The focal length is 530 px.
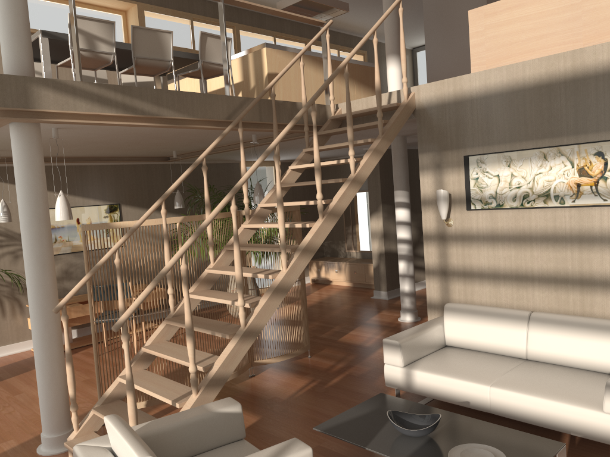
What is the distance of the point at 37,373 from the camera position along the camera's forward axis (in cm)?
386

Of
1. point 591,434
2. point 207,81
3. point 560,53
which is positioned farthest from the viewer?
point 207,81

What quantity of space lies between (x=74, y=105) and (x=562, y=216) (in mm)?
3817

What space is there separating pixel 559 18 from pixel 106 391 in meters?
4.56

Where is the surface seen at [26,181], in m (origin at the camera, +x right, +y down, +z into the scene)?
(-1.98, -0.33, 3.75)

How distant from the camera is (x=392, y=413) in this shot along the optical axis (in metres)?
3.19

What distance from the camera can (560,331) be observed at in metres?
3.81

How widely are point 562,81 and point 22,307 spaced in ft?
21.7

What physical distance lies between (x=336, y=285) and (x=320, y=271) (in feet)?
1.35

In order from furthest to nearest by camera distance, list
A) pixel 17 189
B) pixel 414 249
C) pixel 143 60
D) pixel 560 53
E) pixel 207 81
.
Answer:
pixel 414 249
pixel 207 81
pixel 143 60
pixel 560 53
pixel 17 189

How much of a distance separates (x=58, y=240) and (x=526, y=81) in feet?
19.7

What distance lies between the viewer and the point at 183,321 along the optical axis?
4.07m

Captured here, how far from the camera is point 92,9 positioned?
7.74 metres

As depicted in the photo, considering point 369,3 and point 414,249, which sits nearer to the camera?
point 414,249

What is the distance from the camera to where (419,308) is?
756 centimetres

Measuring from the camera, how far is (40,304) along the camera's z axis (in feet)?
12.5

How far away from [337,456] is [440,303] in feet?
6.66

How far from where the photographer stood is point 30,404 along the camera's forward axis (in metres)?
4.88

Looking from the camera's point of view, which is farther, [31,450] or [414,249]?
[414,249]

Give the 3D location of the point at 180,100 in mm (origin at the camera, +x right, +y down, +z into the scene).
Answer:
(-1053, -1079, 4459)

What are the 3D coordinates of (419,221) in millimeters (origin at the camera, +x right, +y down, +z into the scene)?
(1936, -126, 8964)

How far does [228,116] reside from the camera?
4810mm

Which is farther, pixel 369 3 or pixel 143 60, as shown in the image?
pixel 369 3
